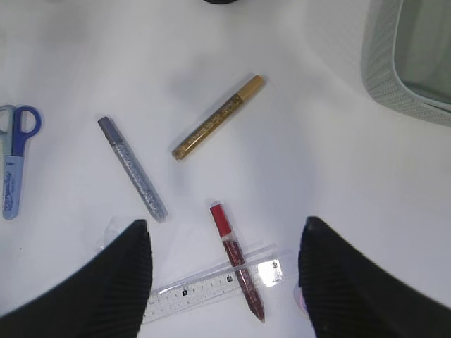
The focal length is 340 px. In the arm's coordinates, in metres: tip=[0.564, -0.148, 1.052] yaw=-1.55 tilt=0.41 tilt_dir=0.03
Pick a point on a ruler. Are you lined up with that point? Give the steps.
Ruler: at (201, 290)
Going straight down, the gripper lands at: (220, 174)
Offset right in the picture ≈ -0.022 m
Offset up in the picture ≈ -0.123 m
Picture right, in the arm's axes = (cos(yaw), sin(yaw)) = (cos(-1.55), sin(-1.55)) = (0.021, -1.000)
Picture up, in the arm's axes = (-sin(yaw), cos(yaw)) = (1.000, 0.021)
Move = offset right * picture right + offset up * picture up = -0.022 * (0.021, -1.000) + (-0.123) * (1.000, 0.021) = (-0.123, 0.019) m
New position = tip + move = (0.564, -0.148) + (-0.123, 0.019) = (0.441, -0.129) m
Length of the move = sqrt((-0.123)^2 + 0.019^2) = 0.124 m
Lined up (within 0.02 m)? 0.124 >= 0.02, so no
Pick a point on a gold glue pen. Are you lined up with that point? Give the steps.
Gold glue pen: at (256, 84)
Going straight down, the gripper lands at: (220, 174)
Offset right in the picture ≈ 0.041 m
Offset up in the picture ≈ 0.100 m
Picture right, in the arm's axes = (cos(yaw), sin(yaw)) = (cos(-1.55), sin(-1.55)) = (0.021, -1.000)
Picture up, in the arm's axes = (-sin(yaw), cos(yaw)) = (1.000, 0.021)
Move = offset right * picture right + offset up * picture up = 0.041 * (0.021, -1.000) + 0.100 * (1.000, 0.021) = (0.101, -0.039) m
New position = tip + move = (0.564, -0.148) + (0.101, -0.039) = (0.665, -0.187) m
Length of the move = sqrt(0.101^2 + (-0.039)^2) = 0.108 m
Lined up (within 0.02 m)? 0.108 >= 0.02, so no
